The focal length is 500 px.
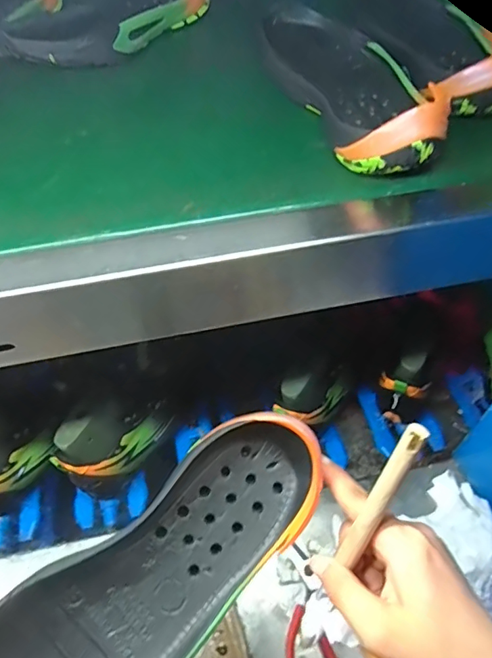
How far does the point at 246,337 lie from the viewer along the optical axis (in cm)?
68.6

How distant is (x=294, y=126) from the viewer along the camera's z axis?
0.45 metres

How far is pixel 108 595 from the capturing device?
0.993 ft

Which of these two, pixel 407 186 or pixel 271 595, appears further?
pixel 271 595

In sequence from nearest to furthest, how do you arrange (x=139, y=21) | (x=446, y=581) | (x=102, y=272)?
(x=446, y=581)
(x=102, y=272)
(x=139, y=21)

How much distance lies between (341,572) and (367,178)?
11.42 inches

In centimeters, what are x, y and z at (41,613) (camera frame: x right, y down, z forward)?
(-12.3, 17.0, 29.5)

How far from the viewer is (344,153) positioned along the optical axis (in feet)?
1.29

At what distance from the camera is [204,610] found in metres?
0.30

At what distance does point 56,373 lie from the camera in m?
0.66

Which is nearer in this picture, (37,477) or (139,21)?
(139,21)

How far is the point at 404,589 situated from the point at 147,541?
15.1cm

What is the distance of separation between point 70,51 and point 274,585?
0.62 m

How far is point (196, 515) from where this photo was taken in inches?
12.47

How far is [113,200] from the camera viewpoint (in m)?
0.39

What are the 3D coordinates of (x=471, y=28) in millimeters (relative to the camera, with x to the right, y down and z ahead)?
(235, -313, 520)

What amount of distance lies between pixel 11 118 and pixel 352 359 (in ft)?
1.58

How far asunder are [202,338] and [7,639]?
44.6cm

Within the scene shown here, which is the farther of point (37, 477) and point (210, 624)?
point (37, 477)

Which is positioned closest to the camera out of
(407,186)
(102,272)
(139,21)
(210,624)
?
(210,624)

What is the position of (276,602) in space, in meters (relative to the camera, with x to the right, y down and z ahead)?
(0.034, 0.311, 0.564)

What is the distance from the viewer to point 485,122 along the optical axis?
1.494ft

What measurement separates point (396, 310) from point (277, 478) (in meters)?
0.38
